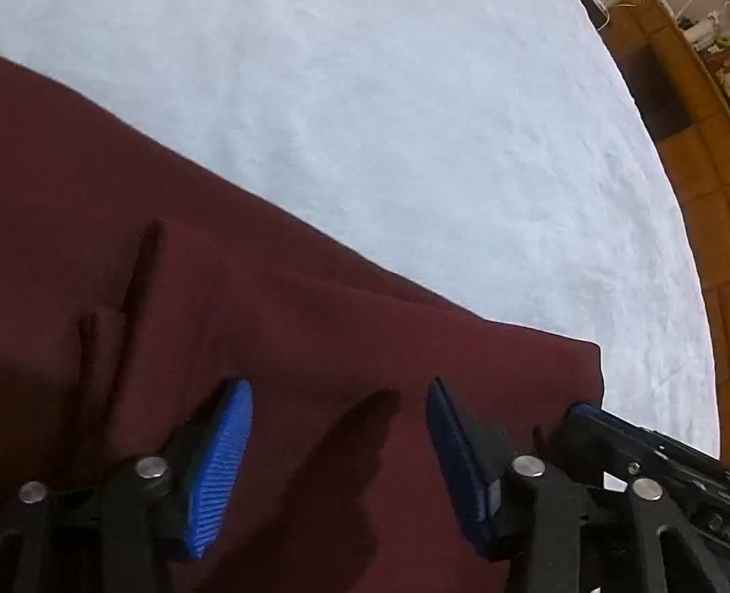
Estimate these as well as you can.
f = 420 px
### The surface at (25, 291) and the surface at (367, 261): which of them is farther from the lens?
I'd go with the surface at (367, 261).

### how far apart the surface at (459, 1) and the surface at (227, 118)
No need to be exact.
Around 0.32 metres, point to point.

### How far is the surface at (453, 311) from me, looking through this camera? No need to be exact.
That's 0.18 metres.

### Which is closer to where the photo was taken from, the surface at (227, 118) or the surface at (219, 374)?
The nearer one is the surface at (219, 374).

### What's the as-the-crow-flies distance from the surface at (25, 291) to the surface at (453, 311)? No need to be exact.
They're about 0.16 metres apart.

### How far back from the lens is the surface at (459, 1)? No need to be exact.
The surface at (459, 1) sits about 0.33 metres away.

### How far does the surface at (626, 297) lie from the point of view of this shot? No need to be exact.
0.32 metres, roughly.

